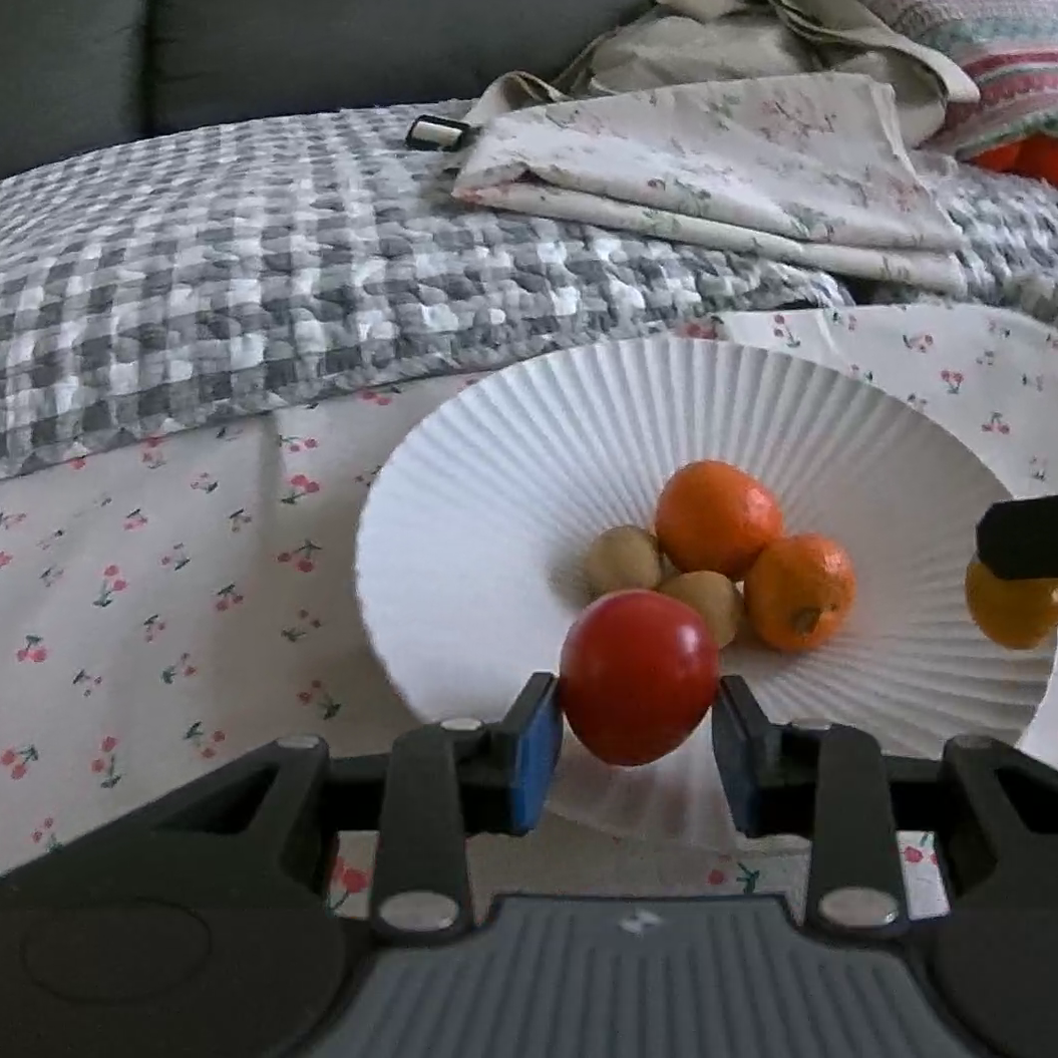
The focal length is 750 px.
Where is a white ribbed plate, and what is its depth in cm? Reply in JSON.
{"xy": [483, 513], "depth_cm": 23.8}
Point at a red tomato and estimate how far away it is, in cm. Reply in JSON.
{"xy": [639, 663], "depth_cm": 13.7}
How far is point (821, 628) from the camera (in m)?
0.218
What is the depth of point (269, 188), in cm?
39.4
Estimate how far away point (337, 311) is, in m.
0.321
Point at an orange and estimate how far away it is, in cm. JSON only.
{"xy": [800, 582], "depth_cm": 21.6}
